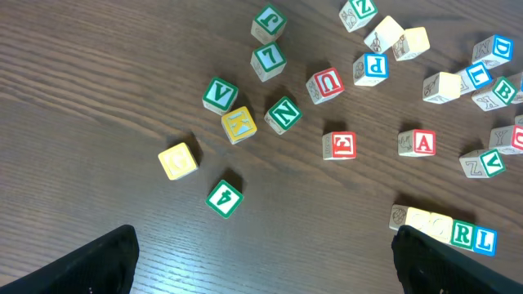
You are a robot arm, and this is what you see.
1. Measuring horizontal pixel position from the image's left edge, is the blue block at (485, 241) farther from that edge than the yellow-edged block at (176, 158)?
Yes
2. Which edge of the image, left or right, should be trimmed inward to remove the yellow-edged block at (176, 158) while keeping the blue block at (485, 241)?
Left
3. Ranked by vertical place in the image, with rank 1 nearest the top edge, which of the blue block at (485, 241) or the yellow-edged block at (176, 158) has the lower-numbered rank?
The yellow-edged block
